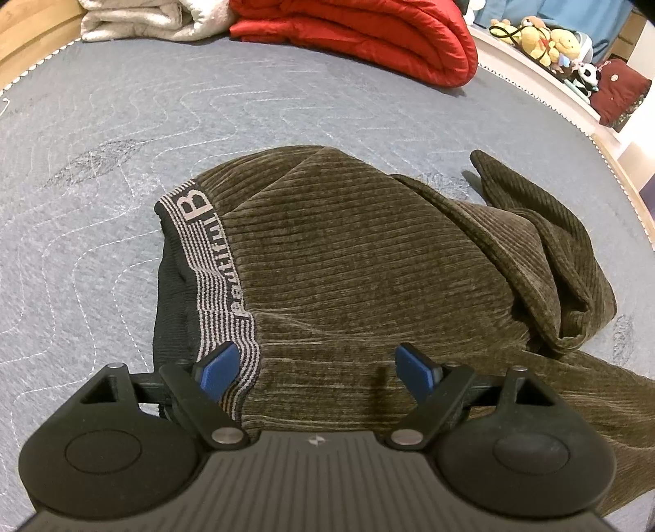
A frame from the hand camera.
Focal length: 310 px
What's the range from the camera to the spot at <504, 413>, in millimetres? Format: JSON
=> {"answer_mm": 62}
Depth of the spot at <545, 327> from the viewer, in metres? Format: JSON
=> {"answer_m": 0.212}
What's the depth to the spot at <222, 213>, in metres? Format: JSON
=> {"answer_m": 0.230}
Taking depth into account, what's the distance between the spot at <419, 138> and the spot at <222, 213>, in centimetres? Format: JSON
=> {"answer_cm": 34.3}
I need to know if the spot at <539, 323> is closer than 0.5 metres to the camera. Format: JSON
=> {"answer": true}
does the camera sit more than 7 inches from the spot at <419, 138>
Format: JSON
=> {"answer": true}
